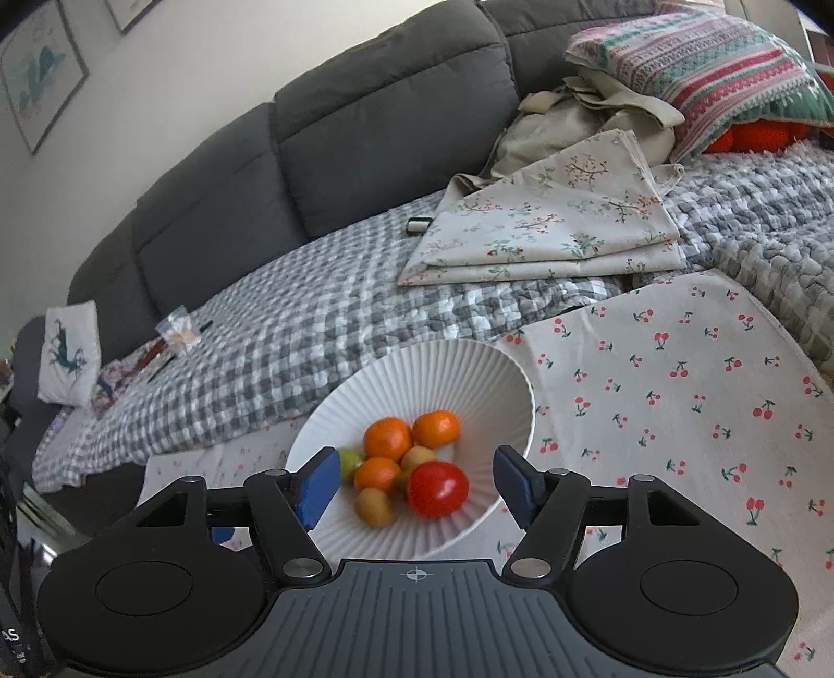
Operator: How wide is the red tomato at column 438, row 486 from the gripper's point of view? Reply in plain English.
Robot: To fit around the red tomato at column 438, row 486, the fingers should spread 3.8 centimetres.
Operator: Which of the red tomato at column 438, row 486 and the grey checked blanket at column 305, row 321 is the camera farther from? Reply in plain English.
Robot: Of the red tomato at column 438, row 486 and the grey checked blanket at column 305, row 321, the more remote from the camera is the grey checked blanket.
